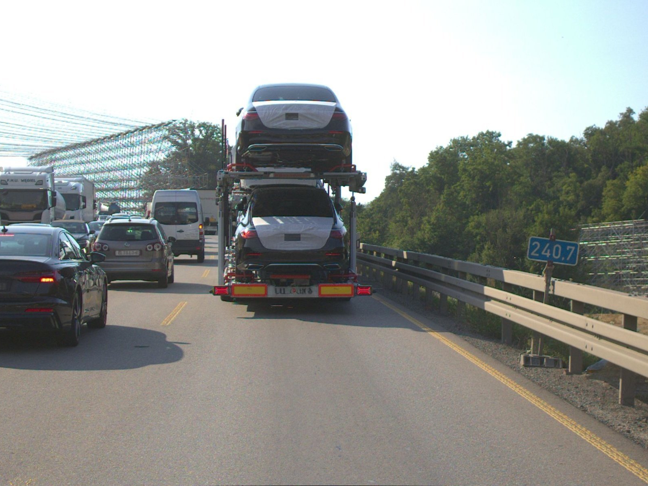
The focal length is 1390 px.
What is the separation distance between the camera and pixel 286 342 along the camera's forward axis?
17.3 m

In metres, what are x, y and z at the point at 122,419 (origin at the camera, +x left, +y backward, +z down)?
(1.56, -10.78, 1.36)

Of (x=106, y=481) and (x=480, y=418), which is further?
(x=480, y=418)

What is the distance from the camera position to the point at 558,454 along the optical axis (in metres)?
9.26

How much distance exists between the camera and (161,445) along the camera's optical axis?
9.47 metres

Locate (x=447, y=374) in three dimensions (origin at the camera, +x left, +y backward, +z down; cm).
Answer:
(-124, -1395, 131)

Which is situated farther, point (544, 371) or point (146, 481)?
point (544, 371)

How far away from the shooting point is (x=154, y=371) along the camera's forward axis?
553 inches

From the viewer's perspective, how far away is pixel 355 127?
70.3 feet

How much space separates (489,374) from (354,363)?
1.70 meters

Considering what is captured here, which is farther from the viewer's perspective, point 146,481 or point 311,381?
point 311,381

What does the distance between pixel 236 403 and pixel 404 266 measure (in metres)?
18.8

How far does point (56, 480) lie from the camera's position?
8.15 meters

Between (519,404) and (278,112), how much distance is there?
414 inches

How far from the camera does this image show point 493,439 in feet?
32.7

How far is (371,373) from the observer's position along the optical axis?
13863 mm

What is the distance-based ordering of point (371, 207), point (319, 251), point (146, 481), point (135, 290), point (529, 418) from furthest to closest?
1. point (135, 290)
2. point (371, 207)
3. point (319, 251)
4. point (529, 418)
5. point (146, 481)

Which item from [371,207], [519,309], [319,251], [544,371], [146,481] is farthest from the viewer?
[371,207]

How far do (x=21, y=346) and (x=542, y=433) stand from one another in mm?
8448

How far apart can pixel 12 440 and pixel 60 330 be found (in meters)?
5.68

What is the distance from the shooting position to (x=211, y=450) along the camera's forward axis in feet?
30.9

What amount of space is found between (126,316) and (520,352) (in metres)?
7.37

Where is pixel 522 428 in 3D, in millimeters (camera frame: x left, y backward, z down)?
(-1485, -10409, 1382)
